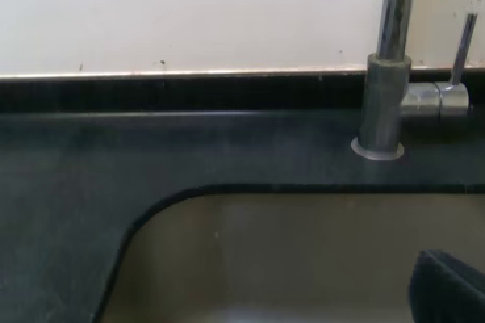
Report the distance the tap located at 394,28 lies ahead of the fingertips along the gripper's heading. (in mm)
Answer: 295
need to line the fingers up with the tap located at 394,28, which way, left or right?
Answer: right
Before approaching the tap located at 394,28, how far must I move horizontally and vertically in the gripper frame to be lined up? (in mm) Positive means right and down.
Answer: 162, 36
